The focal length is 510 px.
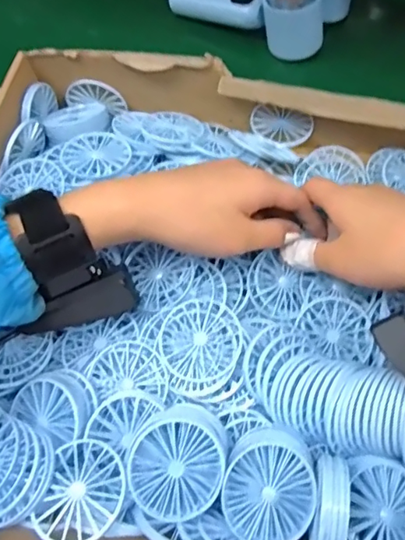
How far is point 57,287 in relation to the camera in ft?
1.01

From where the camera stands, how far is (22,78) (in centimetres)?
39.3

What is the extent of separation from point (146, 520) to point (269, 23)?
416 millimetres

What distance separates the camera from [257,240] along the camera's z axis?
0.32 metres

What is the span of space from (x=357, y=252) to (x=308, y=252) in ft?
0.13

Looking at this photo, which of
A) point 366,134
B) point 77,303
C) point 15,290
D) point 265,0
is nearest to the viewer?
point 15,290

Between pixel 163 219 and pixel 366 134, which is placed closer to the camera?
pixel 163 219

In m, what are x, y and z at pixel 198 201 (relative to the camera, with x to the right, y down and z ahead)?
(-0.002, -0.040, 0.294)

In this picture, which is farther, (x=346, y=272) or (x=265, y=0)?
(x=265, y=0)

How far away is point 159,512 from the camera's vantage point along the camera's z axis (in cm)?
27.9

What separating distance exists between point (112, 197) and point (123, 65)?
0.510 ft

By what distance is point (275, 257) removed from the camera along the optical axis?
0.35 metres

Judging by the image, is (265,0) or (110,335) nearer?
(110,335)

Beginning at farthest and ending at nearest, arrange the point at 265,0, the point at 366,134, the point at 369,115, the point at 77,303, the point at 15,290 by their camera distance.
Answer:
the point at 265,0 > the point at 366,134 > the point at 369,115 > the point at 77,303 > the point at 15,290

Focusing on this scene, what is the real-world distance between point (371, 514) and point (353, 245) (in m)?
0.15

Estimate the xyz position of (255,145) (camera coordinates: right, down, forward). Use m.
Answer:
(0.042, -0.100, 0.397)

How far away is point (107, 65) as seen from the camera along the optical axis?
1.287 ft

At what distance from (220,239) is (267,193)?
0.153ft

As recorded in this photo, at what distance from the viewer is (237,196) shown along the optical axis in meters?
0.31

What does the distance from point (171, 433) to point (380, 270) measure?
0.471 ft

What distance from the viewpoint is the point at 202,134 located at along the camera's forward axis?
399 mm

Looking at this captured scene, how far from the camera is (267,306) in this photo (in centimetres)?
35.2

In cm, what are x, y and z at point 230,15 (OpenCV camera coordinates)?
(2.8, -24.8, 47.4)
